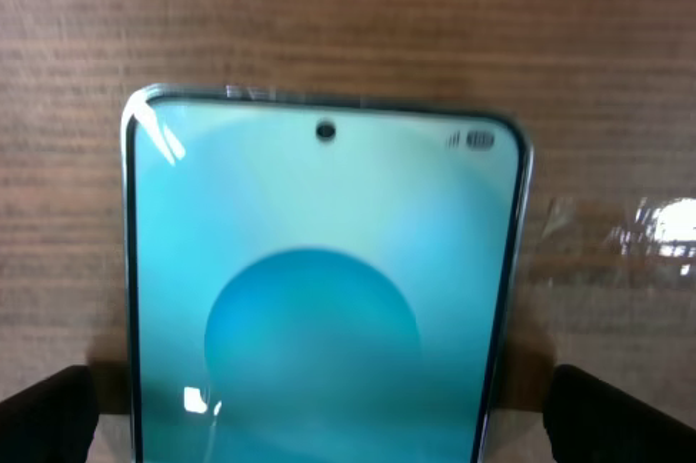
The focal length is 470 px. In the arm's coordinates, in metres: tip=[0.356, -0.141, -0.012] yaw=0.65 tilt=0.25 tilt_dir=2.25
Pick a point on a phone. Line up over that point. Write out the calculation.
Phone: pixel (317, 406)
Spot straight below the gripper: (321, 390)
Error right in the image ≈ -0.002 m
Error up in the image ≈ -0.004 m
Image right, in the arm's axes = (cos(yaw), sin(yaw)) = (cos(0.65), sin(0.65)) = (0.796, 0.605)
Image up, in the arm's axes = (-sin(yaw), cos(yaw)) = (-0.605, 0.796)
Move = error right · image right + error up · image up = -0.002 · (0.796, 0.605) + (-0.004) · (-0.605, 0.796) = (0.001, -0.004) m
Goal = tip + move = (0.356, -0.141) + (0.001, -0.004) = (0.357, -0.145) m
Distance to move = √(0.001² + (-0.004)²) = 0.004 m
Already lined up (within 0.02 m)? 0.004 < 0.02, so yes
